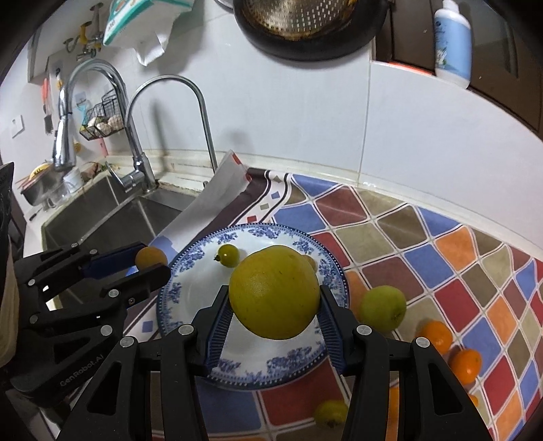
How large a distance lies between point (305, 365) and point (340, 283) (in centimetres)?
10.0

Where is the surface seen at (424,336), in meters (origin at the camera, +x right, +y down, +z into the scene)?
(0.150, 0.103, 0.151)

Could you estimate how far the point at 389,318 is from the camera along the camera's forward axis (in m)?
0.161

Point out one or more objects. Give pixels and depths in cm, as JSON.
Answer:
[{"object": "big yellow-green fruit", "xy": [274, 292], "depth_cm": 9.6}, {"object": "patterned tabletop", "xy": [424, 237], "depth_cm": 27.4}, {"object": "green fruit", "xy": [384, 308], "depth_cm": 16.5}]

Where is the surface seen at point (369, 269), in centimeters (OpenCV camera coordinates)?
(12.2, 4.6, 24.8)

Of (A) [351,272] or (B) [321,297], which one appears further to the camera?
(A) [351,272]

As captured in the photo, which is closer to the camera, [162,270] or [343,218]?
[162,270]

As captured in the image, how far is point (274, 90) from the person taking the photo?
0.286m

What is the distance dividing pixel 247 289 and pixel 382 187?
30.0 cm

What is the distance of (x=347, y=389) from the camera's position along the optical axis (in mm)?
145

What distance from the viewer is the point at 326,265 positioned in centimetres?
24.4

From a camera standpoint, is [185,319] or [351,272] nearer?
[185,319]

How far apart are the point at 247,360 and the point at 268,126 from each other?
0.352m

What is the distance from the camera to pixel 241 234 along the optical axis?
295 millimetres

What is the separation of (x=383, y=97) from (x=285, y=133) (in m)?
0.176

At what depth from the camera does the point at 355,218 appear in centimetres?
32.1

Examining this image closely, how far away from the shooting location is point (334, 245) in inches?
11.14

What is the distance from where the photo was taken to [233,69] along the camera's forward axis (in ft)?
0.924
